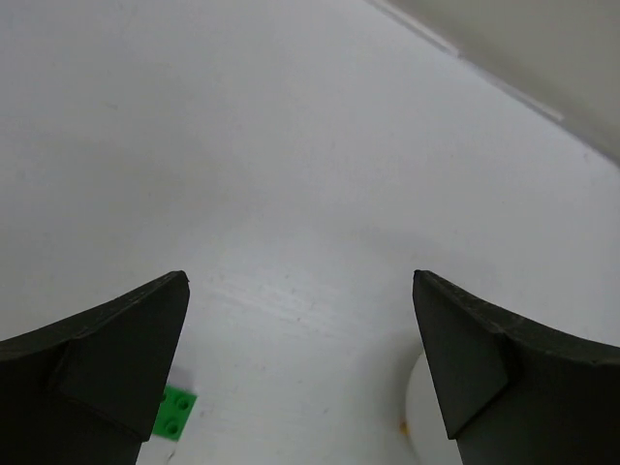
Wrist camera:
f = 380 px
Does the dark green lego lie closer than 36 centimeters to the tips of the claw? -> yep
